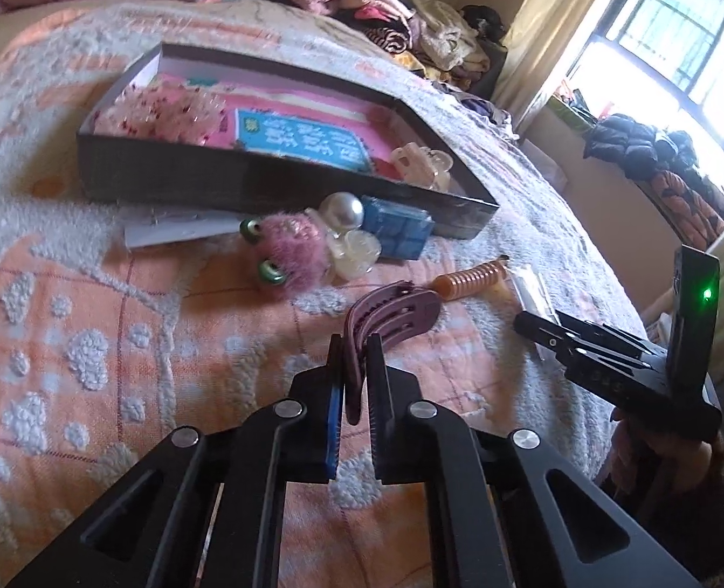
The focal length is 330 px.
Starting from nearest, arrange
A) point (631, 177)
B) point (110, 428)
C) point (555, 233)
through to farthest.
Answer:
point (110, 428)
point (555, 233)
point (631, 177)

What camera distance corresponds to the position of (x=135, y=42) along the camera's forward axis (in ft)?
0.925

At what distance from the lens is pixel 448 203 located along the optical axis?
225mm

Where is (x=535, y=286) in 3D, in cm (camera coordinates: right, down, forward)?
(14.6, -0.4, 25.4)

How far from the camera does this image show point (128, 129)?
14.2 cm

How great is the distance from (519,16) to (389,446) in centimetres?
222.9

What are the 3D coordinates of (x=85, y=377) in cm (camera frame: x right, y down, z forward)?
(-10.3, 3.4, 9.0)

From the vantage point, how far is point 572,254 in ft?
1.271

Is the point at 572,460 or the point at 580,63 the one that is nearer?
the point at 572,460

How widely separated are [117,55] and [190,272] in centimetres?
36.5

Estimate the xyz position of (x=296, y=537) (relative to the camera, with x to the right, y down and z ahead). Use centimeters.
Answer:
(-2.3, 9.1, 9.8)

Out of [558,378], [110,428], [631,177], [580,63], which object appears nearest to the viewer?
[110,428]

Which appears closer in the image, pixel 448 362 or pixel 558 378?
pixel 448 362

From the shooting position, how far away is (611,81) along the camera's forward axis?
1375 millimetres

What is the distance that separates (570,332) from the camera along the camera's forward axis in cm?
19.8

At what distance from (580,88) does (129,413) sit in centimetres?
256.8

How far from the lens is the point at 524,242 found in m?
0.309

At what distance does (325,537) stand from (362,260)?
13.0cm

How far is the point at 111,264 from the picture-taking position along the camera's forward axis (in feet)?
0.392

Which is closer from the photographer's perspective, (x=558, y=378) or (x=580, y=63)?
(x=558, y=378)

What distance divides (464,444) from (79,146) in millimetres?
194

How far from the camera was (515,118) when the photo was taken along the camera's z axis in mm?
1505

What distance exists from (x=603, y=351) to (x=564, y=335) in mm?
32
